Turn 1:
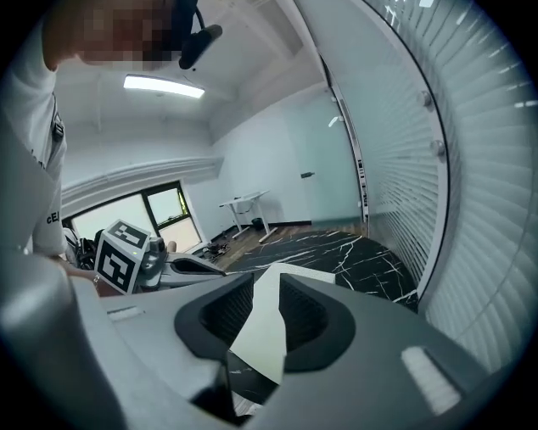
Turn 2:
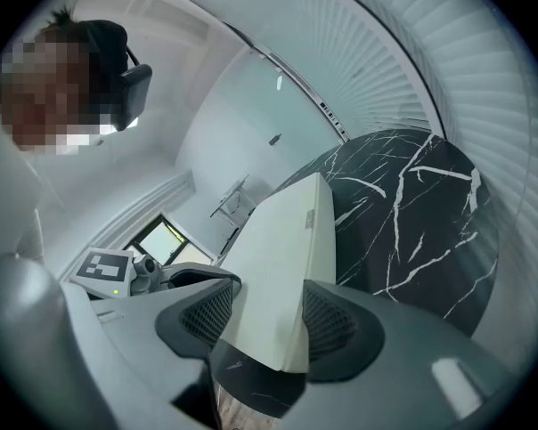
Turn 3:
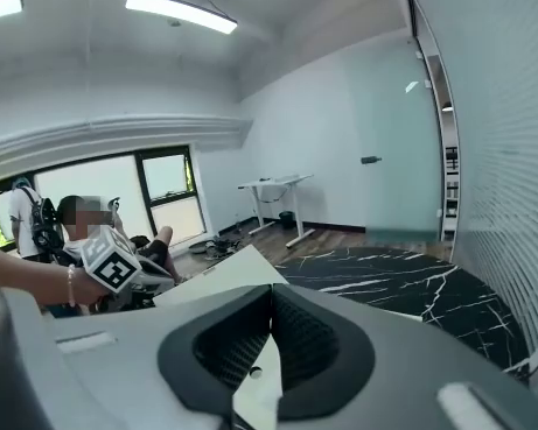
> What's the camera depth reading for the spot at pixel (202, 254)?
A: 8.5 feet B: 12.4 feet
A
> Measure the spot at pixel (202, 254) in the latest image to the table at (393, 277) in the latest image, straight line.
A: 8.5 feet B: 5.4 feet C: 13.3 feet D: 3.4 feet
A
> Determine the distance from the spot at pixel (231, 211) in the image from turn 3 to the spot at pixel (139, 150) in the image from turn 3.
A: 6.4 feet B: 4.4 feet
A
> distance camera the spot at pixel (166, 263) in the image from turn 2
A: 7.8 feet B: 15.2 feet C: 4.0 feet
A
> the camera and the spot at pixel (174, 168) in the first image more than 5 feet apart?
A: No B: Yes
B
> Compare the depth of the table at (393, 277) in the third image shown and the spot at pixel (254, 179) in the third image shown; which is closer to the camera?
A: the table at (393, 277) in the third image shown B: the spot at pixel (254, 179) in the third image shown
A
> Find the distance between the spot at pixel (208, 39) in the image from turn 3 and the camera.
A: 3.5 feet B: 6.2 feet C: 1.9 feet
B
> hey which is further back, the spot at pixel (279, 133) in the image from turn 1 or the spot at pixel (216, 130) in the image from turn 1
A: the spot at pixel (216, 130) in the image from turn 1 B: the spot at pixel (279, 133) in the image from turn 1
A
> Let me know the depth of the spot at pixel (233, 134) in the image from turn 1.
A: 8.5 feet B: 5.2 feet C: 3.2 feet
A
